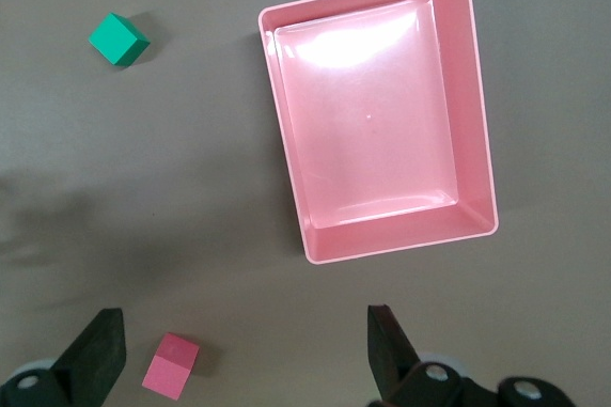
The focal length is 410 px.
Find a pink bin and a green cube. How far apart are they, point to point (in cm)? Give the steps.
Pink bin: pixel (377, 116), depth ≈ 58.9 cm
Green cube: pixel (119, 41), depth ≈ 54.2 cm
Offset across the image ≈ 36.4 cm
Depth offset = 58.9 - 54.2 = 4.7 cm
Distance = sqrt(offset across the image^2 + depth offset^2) = sqrt(36.4^2 + 4.7^2) = 36.7 cm
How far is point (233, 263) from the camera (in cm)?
64.6
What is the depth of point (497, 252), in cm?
61.6
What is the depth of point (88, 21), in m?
0.59
